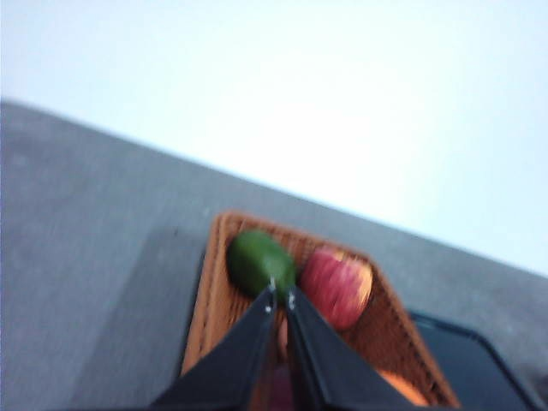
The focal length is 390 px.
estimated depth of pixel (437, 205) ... 82.2 cm.
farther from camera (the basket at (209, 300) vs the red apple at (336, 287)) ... The red apple.
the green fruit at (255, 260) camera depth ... 37.4 cm.
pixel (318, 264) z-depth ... 37.8 cm.
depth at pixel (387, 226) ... 82.8 cm.
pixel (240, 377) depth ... 7.7 cm.
